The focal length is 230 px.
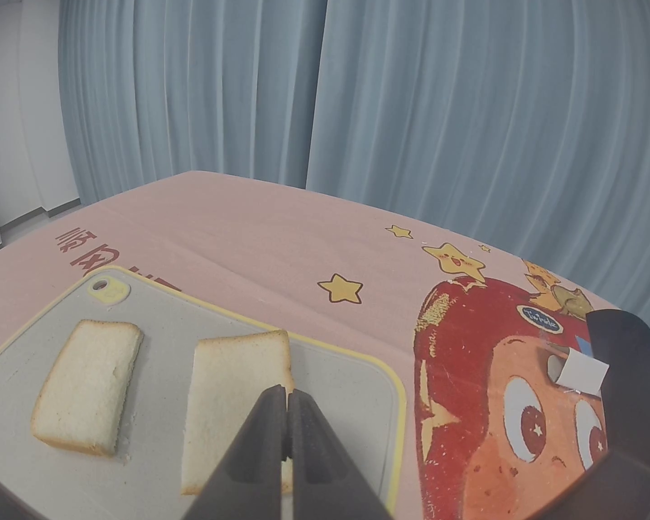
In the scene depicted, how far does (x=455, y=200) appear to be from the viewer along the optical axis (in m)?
0.761

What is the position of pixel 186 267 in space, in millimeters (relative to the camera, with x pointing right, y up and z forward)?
(-119, -5, 182)

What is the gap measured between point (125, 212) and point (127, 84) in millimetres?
1551

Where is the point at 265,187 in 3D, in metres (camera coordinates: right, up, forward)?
(-0.099, 0.125, 0.386)

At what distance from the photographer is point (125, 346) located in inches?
3.77

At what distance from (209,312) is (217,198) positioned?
0.239 metres

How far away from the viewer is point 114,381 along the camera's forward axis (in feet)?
0.258

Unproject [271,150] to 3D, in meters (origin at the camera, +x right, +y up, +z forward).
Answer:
(-0.209, 0.449, 0.896)

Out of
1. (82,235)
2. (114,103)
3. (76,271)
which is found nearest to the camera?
(76,271)

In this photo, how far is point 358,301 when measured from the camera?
183 millimetres

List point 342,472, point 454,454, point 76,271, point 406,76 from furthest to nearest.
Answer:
1. point 406,76
2. point 76,271
3. point 454,454
4. point 342,472

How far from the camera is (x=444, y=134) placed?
2.175 feet

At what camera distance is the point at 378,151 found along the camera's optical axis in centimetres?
76.8

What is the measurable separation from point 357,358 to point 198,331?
0.327ft

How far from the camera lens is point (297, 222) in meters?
0.287

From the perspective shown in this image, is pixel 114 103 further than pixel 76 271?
Yes

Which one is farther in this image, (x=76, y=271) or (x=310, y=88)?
(x=310, y=88)

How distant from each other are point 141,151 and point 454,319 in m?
1.780

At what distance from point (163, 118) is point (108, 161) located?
89.9 centimetres

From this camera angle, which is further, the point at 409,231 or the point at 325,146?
the point at 325,146

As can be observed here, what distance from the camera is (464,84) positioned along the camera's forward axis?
0.573 meters

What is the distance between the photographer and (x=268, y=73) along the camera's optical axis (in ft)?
2.411

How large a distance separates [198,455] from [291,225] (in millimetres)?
240
